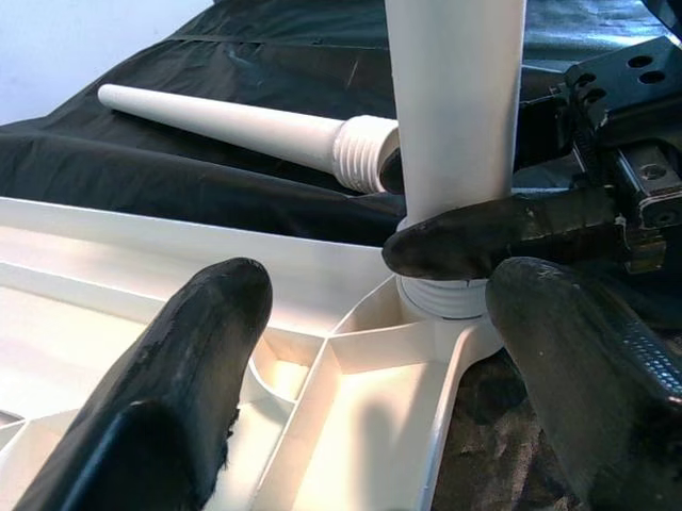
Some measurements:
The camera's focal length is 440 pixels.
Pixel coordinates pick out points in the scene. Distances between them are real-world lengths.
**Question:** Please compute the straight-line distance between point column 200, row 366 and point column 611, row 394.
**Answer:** Somewhere around 0.060 m.

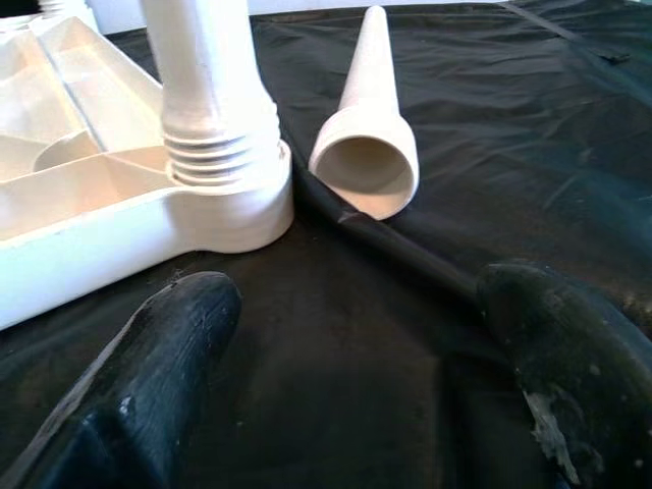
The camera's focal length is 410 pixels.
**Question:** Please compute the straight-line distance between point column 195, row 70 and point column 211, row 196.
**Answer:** Somewhere around 0.038 m.

